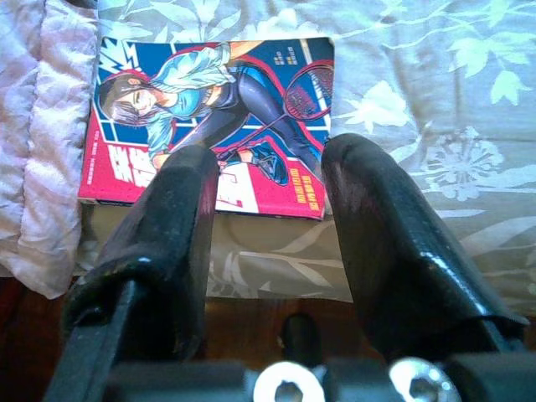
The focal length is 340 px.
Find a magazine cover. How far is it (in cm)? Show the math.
Location: (249, 100)
Endpoints: (91, 111), (328, 128)
Size in the image = sqrt((328 - 91)^2 + (128 - 111)^2) = 238 px
Actual size ≈ 19.9 cm
Distance = focal length * actual size / size in the image = 340 * 19.9 / 238 = 28.4 cm
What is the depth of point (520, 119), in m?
0.26
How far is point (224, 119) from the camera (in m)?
0.28
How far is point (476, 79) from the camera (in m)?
0.27
